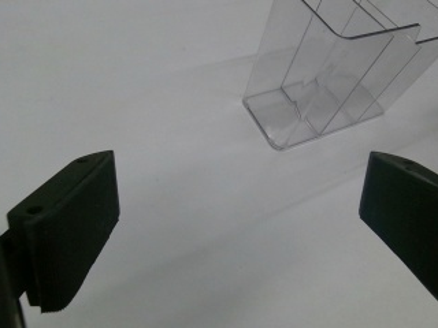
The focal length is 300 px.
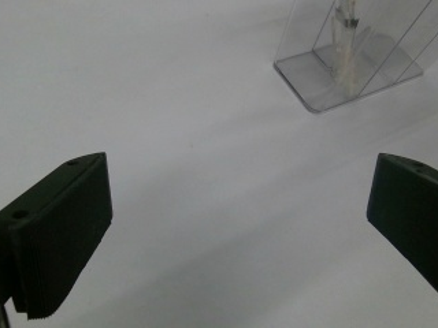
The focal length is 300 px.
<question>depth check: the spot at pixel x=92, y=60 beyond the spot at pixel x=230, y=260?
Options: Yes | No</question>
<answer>Yes</answer>
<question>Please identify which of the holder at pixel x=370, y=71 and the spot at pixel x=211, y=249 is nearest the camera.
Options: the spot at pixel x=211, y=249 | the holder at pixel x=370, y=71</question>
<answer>the spot at pixel x=211, y=249</answer>
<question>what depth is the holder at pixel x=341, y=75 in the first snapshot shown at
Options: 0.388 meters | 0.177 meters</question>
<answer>0.177 meters</answer>
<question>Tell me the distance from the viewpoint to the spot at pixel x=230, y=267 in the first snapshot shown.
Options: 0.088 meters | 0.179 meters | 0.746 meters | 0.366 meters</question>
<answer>0.179 meters</answer>
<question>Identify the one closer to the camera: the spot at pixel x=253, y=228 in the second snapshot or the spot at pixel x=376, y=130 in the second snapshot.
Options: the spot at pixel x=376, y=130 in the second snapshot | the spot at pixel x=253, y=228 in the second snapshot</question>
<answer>the spot at pixel x=253, y=228 in the second snapshot</answer>
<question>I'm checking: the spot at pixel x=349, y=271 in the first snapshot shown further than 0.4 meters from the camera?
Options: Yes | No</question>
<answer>No</answer>
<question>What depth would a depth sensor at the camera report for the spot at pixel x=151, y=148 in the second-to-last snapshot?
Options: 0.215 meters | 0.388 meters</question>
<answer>0.215 meters</answer>
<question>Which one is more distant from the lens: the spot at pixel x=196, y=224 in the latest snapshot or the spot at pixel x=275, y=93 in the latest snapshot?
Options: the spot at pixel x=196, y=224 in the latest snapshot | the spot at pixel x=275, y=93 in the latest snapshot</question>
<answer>the spot at pixel x=275, y=93 in the latest snapshot</answer>
